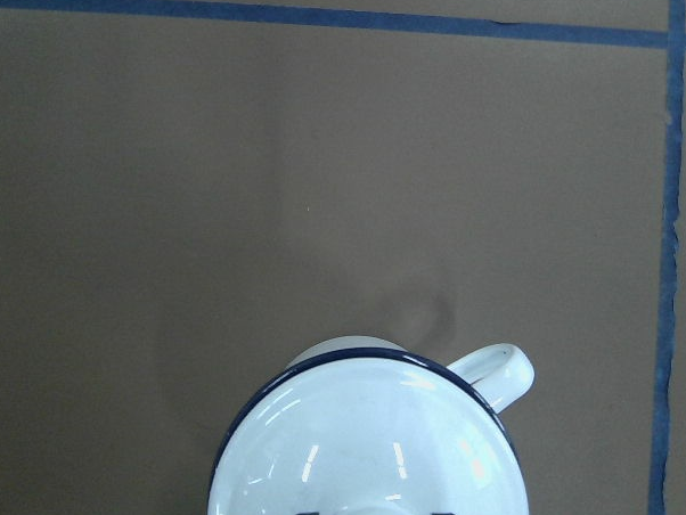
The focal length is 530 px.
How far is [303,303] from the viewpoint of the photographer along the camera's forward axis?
11.20 inches

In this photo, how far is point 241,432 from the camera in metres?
0.169

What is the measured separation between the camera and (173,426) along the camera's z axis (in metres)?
0.281

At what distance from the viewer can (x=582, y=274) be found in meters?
0.287

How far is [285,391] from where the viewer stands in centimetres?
16.8

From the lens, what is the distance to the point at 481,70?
0.955ft

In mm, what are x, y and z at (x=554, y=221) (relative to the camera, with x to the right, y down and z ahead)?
(114, -19, 288)

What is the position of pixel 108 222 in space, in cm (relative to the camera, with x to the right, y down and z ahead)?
(-12.6, -1.9, 28.6)

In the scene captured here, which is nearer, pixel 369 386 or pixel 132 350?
pixel 369 386

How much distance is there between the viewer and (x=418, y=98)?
0.290 meters

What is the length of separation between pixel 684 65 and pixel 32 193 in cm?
36.4

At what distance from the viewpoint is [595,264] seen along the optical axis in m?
0.287

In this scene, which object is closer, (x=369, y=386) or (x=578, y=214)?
(x=369, y=386)

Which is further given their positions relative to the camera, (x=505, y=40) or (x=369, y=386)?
(x=505, y=40)

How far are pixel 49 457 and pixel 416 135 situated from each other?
0.858ft

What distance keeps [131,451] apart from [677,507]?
29.2 cm

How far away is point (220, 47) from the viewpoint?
291mm

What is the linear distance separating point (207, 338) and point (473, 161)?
0.172m

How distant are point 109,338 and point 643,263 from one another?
29.0 cm

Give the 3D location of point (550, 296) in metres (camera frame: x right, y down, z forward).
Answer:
(0.112, 0.021, 0.286)

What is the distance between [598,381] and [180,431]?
0.225 metres
